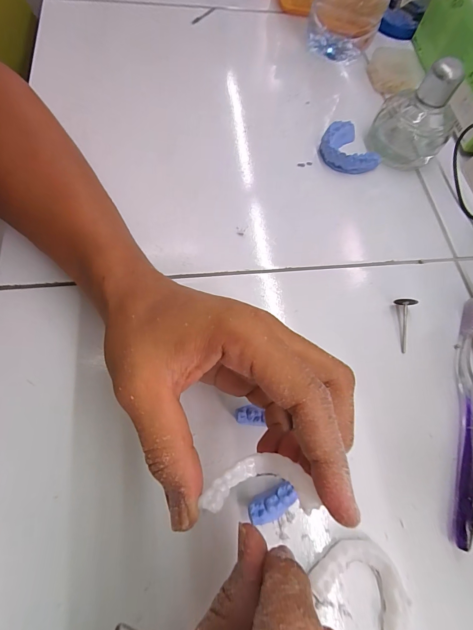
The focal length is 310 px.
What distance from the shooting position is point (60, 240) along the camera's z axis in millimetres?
212

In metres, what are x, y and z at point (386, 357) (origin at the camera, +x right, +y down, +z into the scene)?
(0.121, 0.034, 0.251)

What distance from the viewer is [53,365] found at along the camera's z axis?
235mm

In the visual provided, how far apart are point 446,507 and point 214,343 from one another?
7.94 inches

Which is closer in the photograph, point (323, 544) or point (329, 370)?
point (329, 370)

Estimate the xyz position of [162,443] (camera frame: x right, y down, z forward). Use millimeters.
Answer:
(-33, 57, 139)

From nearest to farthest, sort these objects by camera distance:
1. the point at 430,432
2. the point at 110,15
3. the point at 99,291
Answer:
the point at 99,291 → the point at 430,432 → the point at 110,15

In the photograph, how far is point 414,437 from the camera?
0.23 meters

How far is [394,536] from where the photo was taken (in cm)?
20.3

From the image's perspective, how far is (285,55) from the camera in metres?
0.46

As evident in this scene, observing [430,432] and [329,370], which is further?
[430,432]

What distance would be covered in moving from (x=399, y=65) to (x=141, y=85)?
1.237ft

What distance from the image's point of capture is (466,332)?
0.859 feet

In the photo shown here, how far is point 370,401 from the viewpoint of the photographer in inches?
9.38

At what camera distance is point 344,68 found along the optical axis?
40.0 cm

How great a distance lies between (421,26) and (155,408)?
1.892 feet

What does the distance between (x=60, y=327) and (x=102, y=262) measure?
0.287ft

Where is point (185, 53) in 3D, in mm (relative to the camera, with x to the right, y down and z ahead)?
(-73, -375, 447)

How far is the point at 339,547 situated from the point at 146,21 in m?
0.61

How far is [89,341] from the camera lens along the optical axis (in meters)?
0.24

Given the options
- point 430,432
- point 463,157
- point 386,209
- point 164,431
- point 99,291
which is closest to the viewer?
point 164,431

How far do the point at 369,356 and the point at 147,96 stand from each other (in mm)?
541

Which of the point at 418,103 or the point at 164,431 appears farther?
the point at 418,103
